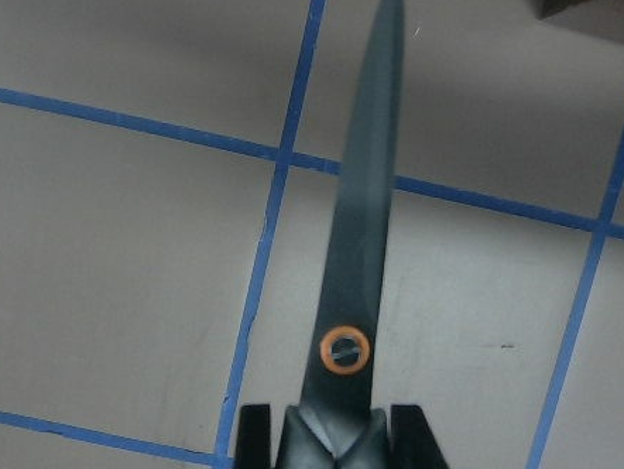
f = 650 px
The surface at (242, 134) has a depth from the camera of 18.4 inches.
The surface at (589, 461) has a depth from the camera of 20.6 inches.
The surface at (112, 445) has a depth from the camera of 19.9 inches.
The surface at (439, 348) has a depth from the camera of 19.7 inches.
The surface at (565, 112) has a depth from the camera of 18.6 inches.
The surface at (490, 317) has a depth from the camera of 19.6 inches.
